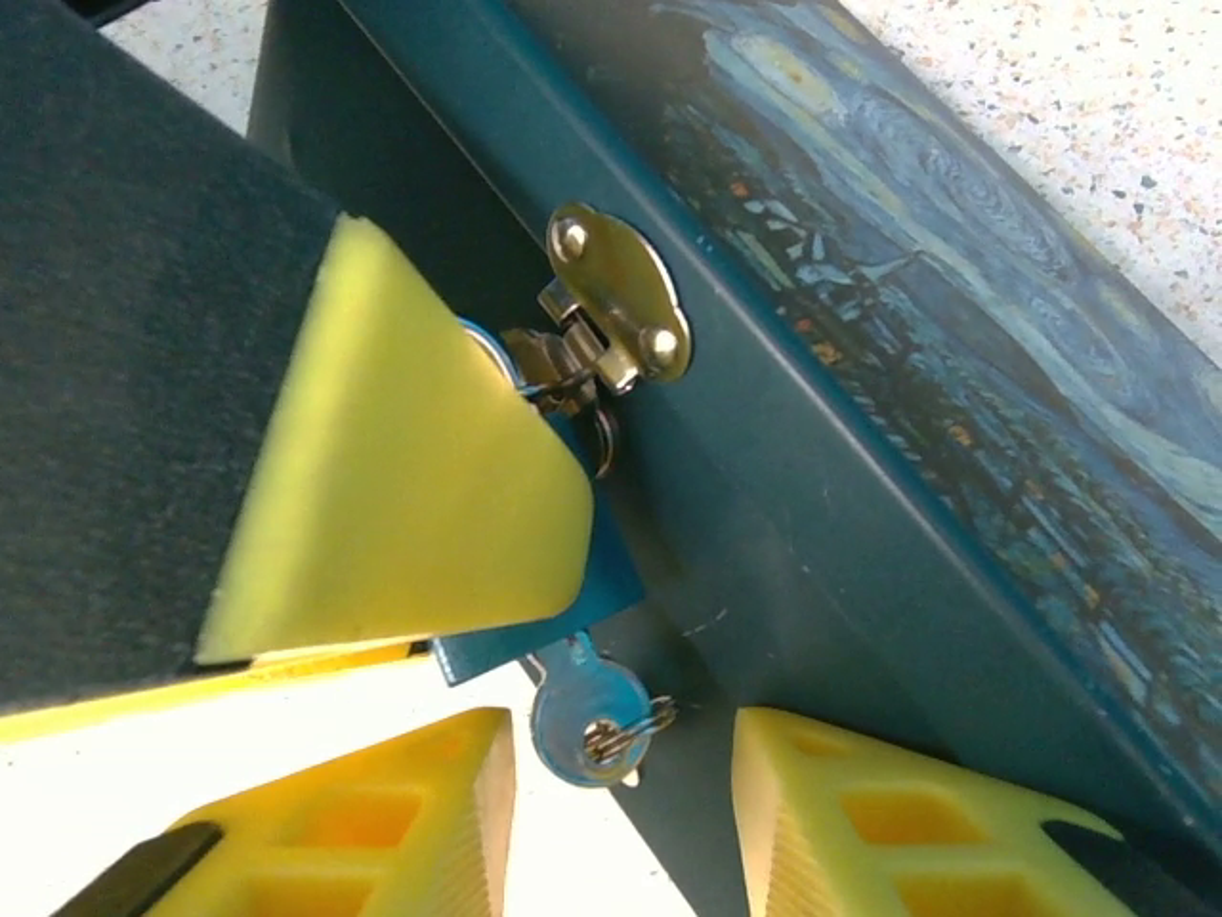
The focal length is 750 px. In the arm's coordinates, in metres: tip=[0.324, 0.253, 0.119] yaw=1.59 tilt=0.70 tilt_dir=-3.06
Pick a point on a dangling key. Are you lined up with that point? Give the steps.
Dangling key: at (596, 717)
Spot straight below the gripper: (624, 743)
Error right in the image: about -0.003 m
Error up in the image: about 0.004 m
Image right, in the arm's axes = (cos(yaw), sin(yaw)) = (cos(1.59), sin(1.59)) = (-0.019, 1.000)
Image up, in the arm's axes = (-sin(yaw), cos(yaw)) = (-1.000, -0.019)
Move = error right * image right + error up * image up = -0.003 * (-0.019, 1.000) + 0.004 * (-1.000, -0.019) = (-0.004, -0.003) m
Goal = tip + move = (0.324, 0.253) + (-0.004, -0.003) = (0.320, 0.250) m
Length of the move = sqrt((-0.004)^2 + (-0.003)^2) = 0.005 m
Lined up (within 0.02 m)? 0.005 < 0.02, so yes
